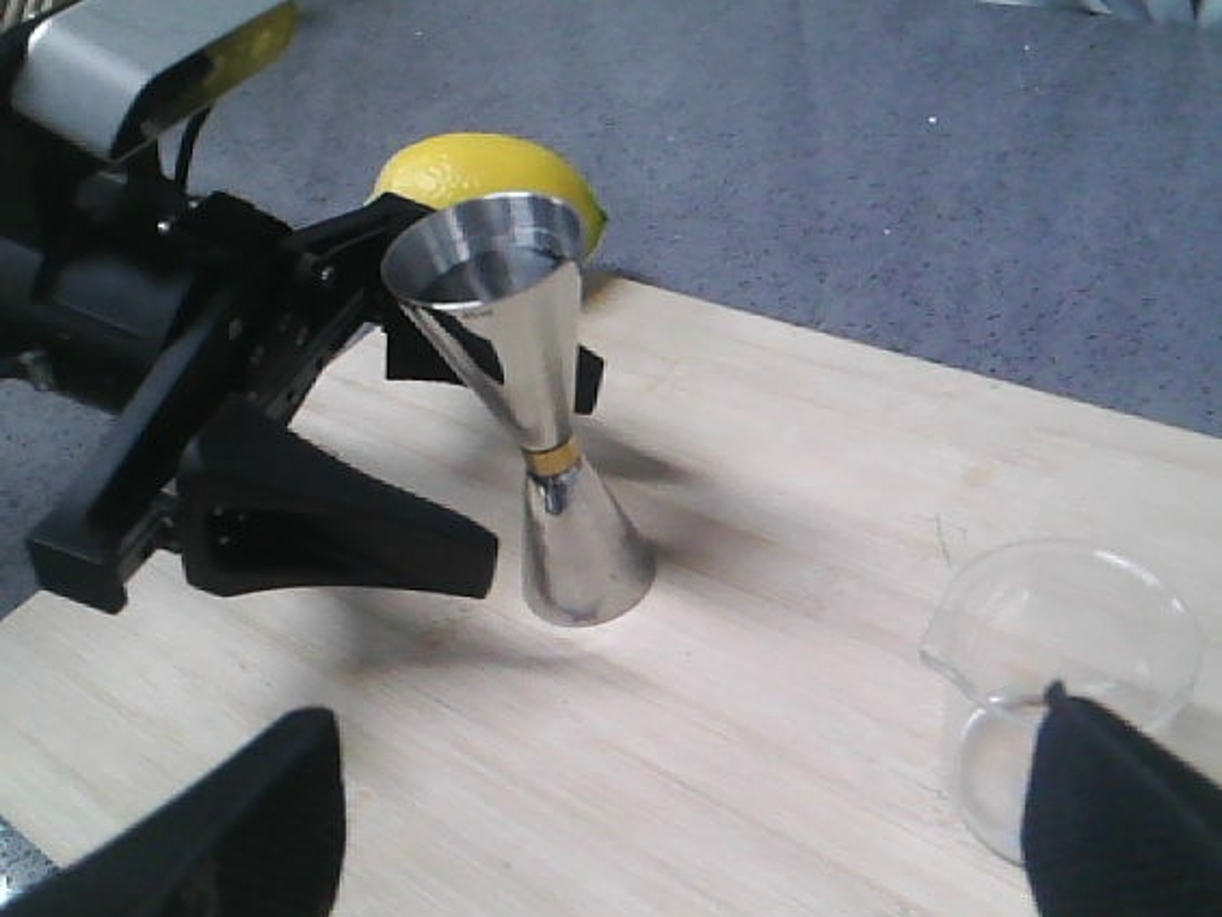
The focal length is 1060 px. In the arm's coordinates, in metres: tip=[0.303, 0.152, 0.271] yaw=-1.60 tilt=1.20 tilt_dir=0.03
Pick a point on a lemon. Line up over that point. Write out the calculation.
Lemon: pixel (440, 171)
Going straight down, the gripper lands: below the image
Offset right in the image ≈ -0.099 m
Offset up in the image ≈ 0.298 m
Image right, in the arm's axes = (cos(yaw), sin(yaw)) = (cos(-1.60), sin(-1.60)) = (-0.029, -1.000)
Image up, in the arm's axes = (-sin(yaw), cos(yaw)) = (1.000, -0.029)
Move = offset right * image right + offset up * image up = -0.099 * (-0.029, -1.000) + 0.298 * (1.000, -0.029) = (0.301, 0.090) m
Target = tip + move = (0.303, 0.152) + (0.301, 0.090) = (0.604, 0.242) m
Distance to move = sqrt(0.301^2 + 0.090^2) = 0.314 m
Lined up already (within 0.02 m)? 0.314 >= 0.02, so no
